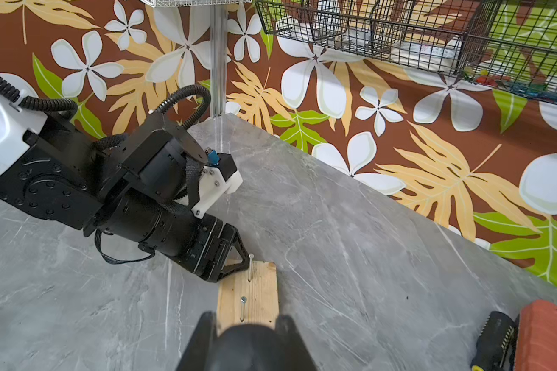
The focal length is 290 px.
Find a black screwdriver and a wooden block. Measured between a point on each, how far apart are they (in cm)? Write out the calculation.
Black screwdriver: pixel (499, 327), depth ≈ 36.7 cm
Wooden block: pixel (259, 289), depth ≈ 37.9 cm
Difference in the image plane ≈ 31.1 cm
Depth difference = 37.9 - 36.7 = 1.2 cm
Total distance = sqrt(difference in the image plane^2 + depth difference^2) = sqrt(31.1^2 + 1.2^2) = 31.1 cm
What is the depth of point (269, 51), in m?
0.746
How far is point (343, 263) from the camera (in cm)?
47.0
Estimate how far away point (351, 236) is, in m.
0.519
